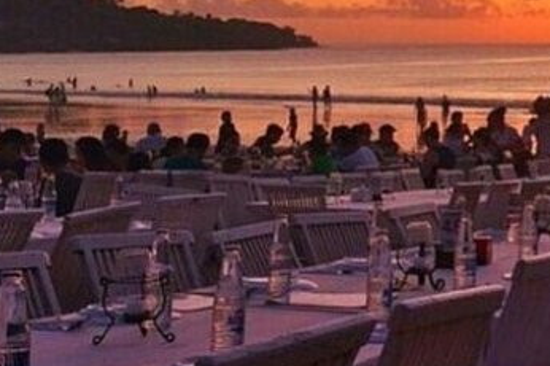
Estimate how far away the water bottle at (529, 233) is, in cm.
764.1
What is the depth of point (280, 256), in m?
5.723
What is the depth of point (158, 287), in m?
4.906
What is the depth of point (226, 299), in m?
4.711
